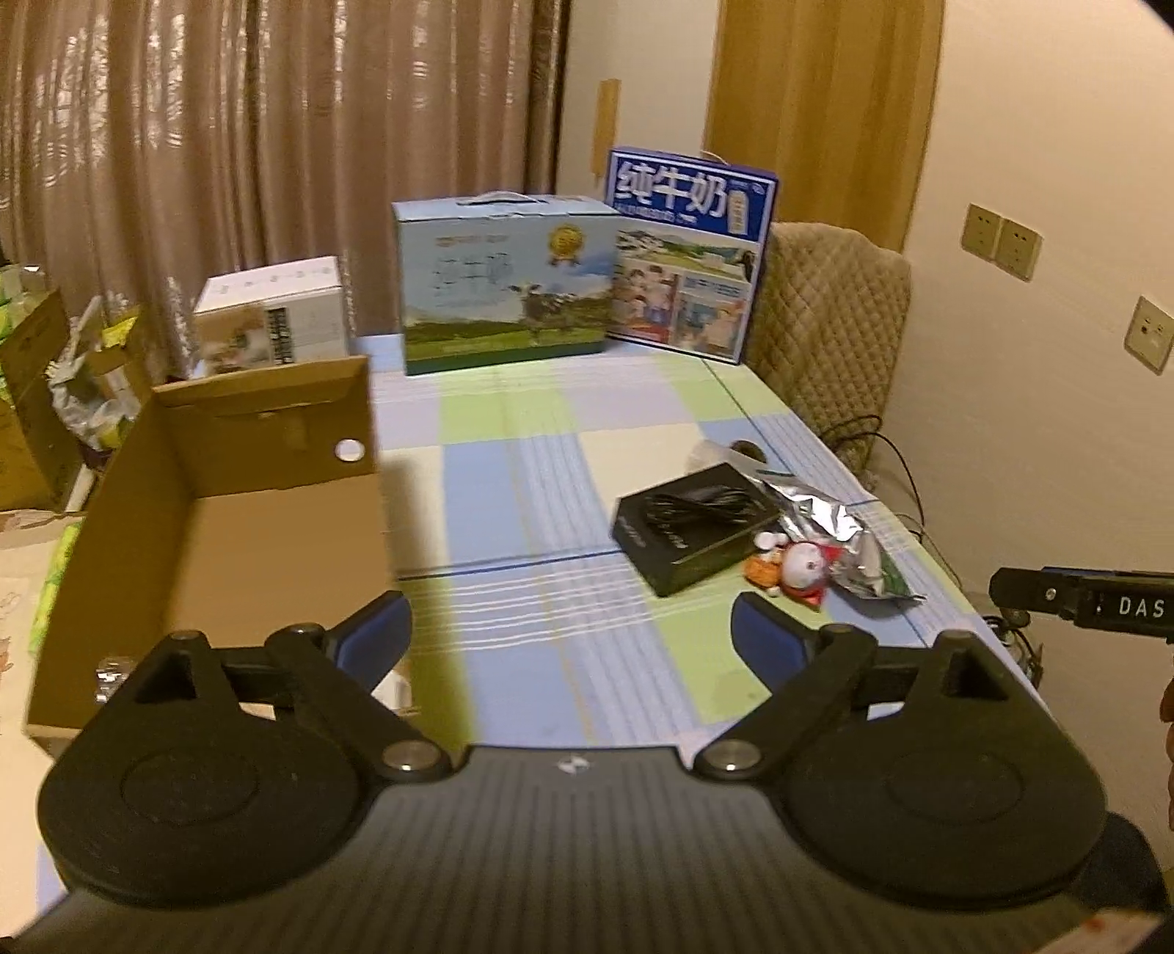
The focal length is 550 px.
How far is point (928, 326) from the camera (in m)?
0.903
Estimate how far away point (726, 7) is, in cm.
56.8
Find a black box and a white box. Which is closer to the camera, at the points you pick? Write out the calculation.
Black box: at (687, 555), depth ≈ 40.8 cm
White box: at (283, 312), depth ≈ 54.5 cm
Compare the depths: 40.8 < 54.5
Answer: black box
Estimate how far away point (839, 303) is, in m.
0.879
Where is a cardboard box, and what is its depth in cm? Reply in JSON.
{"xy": [503, 276], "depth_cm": 63.5}
